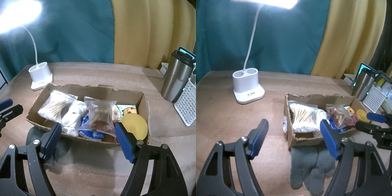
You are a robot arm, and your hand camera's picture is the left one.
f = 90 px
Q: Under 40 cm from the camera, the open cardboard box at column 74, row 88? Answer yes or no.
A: yes
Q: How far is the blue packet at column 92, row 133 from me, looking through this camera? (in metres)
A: approximately 0.188 m
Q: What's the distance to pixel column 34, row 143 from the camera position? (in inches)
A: approximately 2.4 in
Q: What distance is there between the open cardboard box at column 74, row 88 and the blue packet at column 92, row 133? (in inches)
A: approximately 4.6 in
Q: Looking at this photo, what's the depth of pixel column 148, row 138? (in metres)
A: approximately 0.130 m
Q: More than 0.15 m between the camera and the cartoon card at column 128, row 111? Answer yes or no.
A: yes
